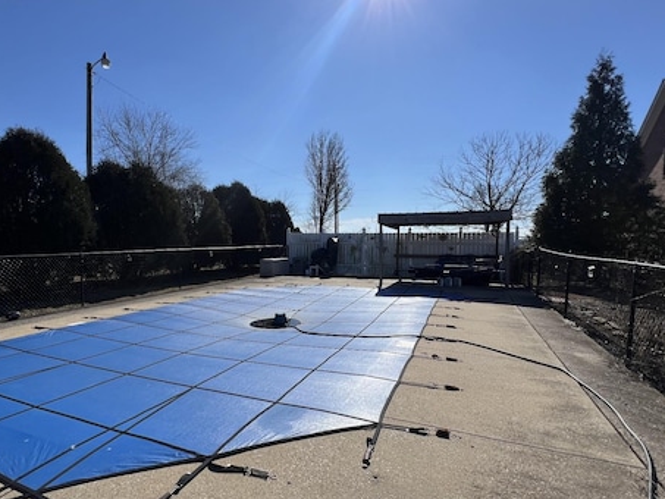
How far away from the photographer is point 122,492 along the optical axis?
6.84ft

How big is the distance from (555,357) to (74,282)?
8.08 meters

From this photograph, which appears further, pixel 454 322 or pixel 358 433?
pixel 454 322

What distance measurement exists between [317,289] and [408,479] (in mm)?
8617

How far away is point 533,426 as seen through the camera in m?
3.23

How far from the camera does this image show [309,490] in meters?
2.21

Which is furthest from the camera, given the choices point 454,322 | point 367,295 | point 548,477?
point 367,295

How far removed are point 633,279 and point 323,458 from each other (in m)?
4.24

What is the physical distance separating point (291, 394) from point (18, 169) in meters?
7.51

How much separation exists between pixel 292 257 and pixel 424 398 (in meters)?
14.9

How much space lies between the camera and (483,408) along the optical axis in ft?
11.6

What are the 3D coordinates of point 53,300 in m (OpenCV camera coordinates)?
(-5.18, 0.94, 7.44)

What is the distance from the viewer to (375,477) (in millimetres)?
2376

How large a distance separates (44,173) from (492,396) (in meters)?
8.59

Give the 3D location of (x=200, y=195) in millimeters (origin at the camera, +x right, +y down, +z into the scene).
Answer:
(-4994, -1979, 15801)

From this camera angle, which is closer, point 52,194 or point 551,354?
point 551,354

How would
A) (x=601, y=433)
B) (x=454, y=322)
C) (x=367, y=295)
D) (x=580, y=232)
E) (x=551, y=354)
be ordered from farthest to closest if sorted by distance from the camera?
(x=580, y=232)
(x=367, y=295)
(x=454, y=322)
(x=551, y=354)
(x=601, y=433)

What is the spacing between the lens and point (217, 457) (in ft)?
8.09

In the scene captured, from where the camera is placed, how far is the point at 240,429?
2838 mm

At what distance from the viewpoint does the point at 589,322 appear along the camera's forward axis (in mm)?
7074

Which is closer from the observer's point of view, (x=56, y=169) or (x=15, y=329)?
(x=15, y=329)

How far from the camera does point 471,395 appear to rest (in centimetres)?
381

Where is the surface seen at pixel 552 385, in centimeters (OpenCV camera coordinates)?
(201, 127, 418)
